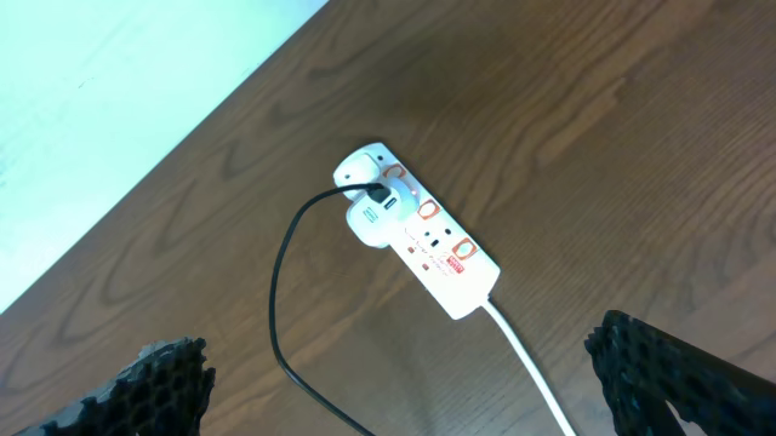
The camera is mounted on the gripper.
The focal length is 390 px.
forward fingertip travel left to the white adapter seen at (400, 218): 11 inches
required lateral move for the white adapter seen at (400, 218): right
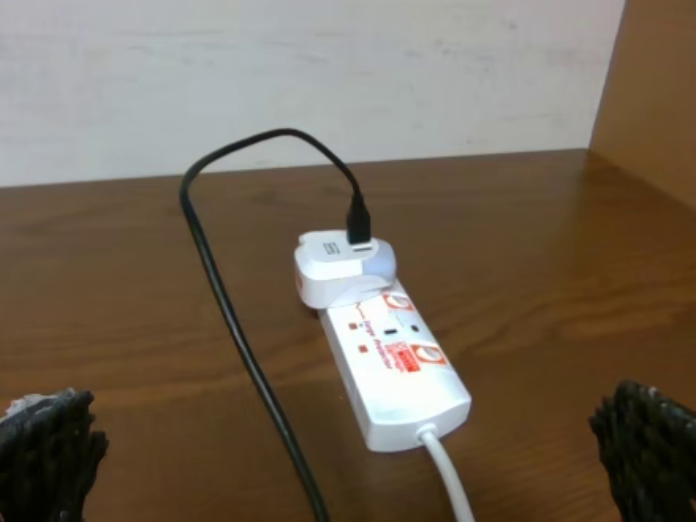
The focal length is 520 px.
forward fingertip travel left to the white adapter seen at (342, 269): 9 inches
